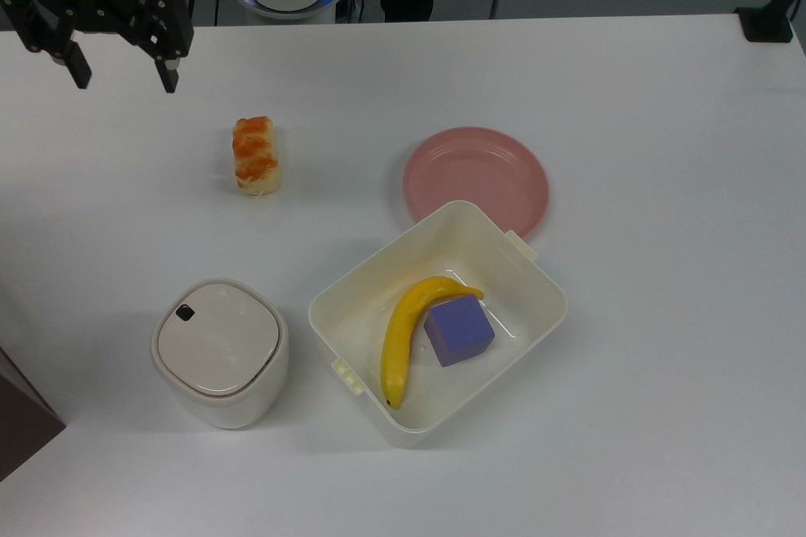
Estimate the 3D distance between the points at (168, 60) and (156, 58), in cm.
1.2
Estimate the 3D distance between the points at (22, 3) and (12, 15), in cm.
1.4
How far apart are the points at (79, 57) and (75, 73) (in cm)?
1.6
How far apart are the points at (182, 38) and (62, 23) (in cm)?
9.3
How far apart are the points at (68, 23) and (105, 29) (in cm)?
2.7
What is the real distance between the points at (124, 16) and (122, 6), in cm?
0.9
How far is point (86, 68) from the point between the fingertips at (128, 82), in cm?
3.9
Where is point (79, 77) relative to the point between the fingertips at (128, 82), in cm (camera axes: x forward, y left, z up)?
-1.2, 3.9, 0.1
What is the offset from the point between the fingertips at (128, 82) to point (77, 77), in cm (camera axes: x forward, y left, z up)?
-1.5, 4.0, 0.0
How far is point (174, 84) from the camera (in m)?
0.615
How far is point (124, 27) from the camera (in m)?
0.550
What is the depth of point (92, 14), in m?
0.538
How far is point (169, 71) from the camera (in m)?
0.601
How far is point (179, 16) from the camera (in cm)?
55.3
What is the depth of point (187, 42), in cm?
57.9
